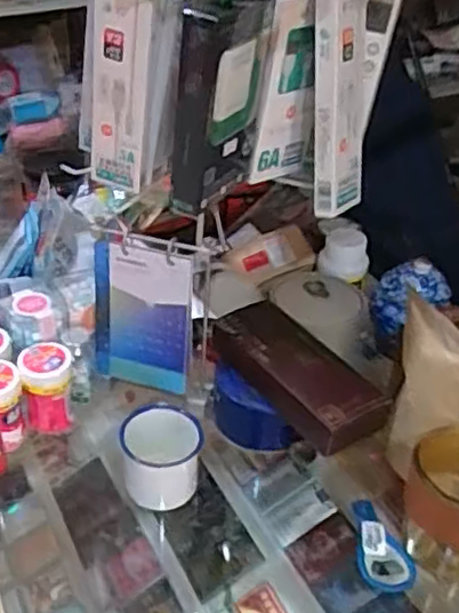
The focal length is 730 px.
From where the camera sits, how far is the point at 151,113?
69.0 cm

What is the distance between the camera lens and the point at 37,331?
74.5 centimetres

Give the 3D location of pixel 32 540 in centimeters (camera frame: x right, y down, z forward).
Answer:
(-30.8, 36.5, 111.4)

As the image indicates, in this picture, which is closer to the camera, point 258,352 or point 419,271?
point 258,352

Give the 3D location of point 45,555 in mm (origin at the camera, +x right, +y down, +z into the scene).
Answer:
(-280, 377, 1084)

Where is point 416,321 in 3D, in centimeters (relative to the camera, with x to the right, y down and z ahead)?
(16.3, 1.4, 67.6)

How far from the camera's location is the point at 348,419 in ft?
2.187

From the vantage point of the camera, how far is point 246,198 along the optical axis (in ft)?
3.361

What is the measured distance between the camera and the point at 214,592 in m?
0.970

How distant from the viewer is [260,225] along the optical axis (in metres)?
1.036

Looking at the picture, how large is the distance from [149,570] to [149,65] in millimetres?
693

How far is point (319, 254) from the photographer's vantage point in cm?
91.4

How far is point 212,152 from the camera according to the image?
0.666 m

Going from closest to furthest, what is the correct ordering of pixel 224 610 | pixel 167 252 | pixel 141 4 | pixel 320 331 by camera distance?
1. pixel 141 4
2. pixel 167 252
3. pixel 320 331
4. pixel 224 610

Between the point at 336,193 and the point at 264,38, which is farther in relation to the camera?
the point at 336,193

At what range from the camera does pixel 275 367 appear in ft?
2.381

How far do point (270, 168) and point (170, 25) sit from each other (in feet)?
0.577

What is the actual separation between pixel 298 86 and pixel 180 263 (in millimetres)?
203

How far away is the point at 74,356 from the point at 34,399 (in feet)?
0.202

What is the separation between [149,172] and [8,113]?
4.452 feet

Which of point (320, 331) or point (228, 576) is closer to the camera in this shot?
point (320, 331)

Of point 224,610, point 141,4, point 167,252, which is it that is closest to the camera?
point 141,4

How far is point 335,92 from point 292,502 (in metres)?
0.548
